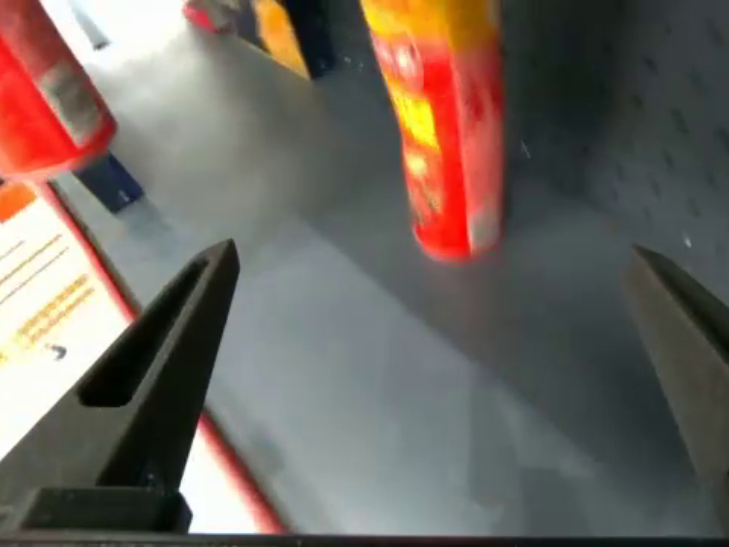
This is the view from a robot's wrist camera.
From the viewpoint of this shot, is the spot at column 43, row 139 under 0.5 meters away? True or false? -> true
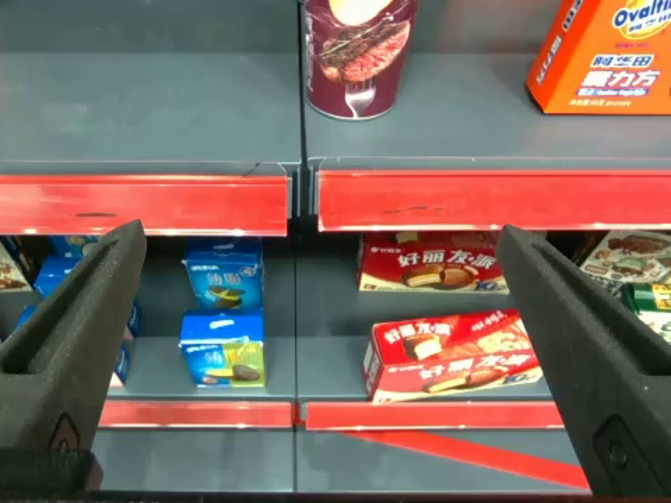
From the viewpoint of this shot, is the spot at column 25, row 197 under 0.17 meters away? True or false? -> false
